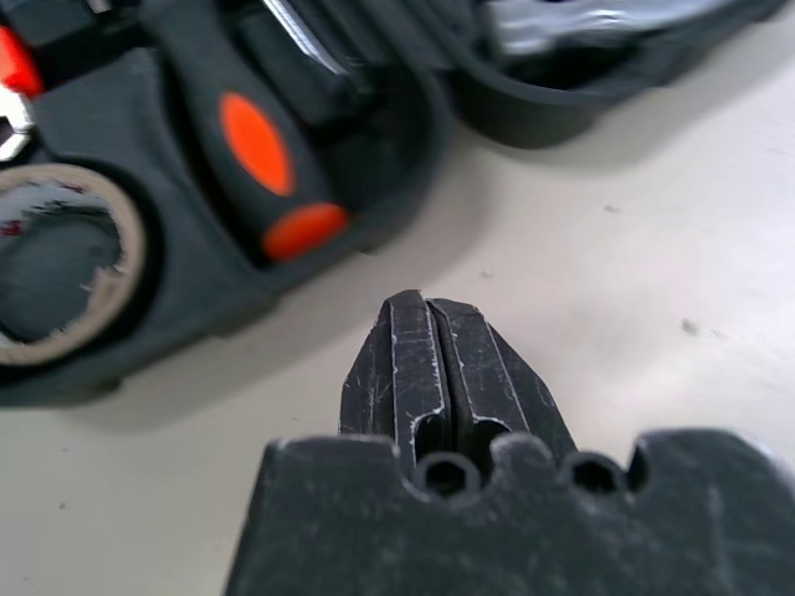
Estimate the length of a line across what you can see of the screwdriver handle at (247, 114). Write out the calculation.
Physical span ≈ 2.4 cm
Opposite edges: (200, 141), (276, 99)
Span in pixels = √((276 - 200)² + (141 - 99)²) = 87 px
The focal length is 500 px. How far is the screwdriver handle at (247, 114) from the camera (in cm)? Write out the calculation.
Distance = focal length · physical span / span in pixels = 500 · 2.4 / 87 = 13.8 cm
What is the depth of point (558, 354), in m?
0.135
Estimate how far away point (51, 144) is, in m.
0.132
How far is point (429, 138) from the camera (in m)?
0.127
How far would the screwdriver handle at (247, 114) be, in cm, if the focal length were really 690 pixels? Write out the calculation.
Distance = focal length · physical span / span in pixels = 690 · 2.4 / 87 = 19.0 cm
